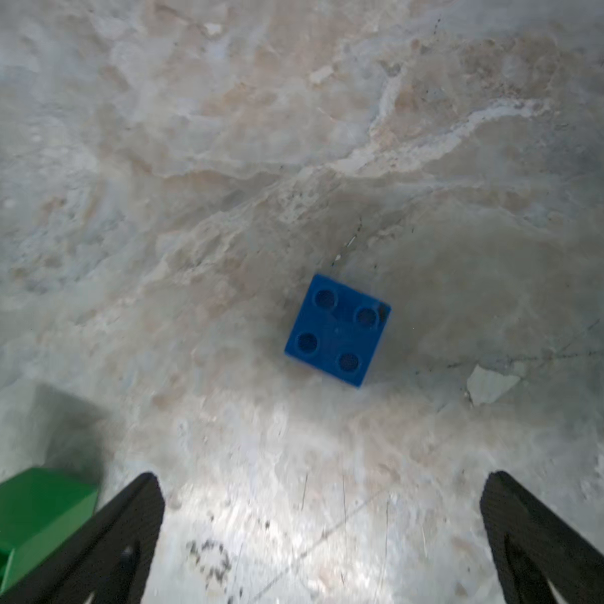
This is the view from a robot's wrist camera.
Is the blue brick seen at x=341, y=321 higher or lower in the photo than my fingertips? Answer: higher
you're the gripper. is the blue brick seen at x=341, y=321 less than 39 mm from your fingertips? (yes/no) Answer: no
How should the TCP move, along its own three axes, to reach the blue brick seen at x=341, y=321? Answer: right: 9 mm, up: 23 mm and forward: 50 mm
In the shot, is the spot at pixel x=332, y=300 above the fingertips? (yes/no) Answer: yes
